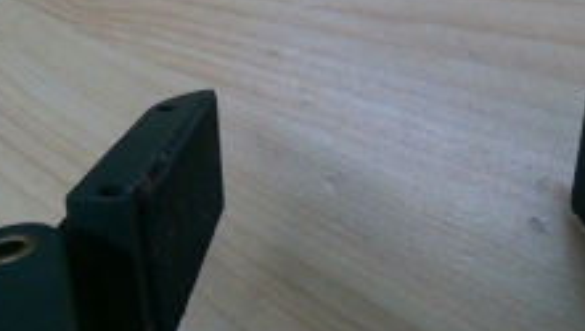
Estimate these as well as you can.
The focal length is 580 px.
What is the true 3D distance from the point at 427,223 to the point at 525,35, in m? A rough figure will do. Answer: 0.05m
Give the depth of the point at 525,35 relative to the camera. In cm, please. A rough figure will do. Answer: 12cm
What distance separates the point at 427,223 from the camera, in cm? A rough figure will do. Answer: 11cm
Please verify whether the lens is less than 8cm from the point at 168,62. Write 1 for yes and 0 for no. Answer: 0
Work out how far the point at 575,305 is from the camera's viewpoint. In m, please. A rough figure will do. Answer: 0.10m
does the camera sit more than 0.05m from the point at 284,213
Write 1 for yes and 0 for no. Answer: 1
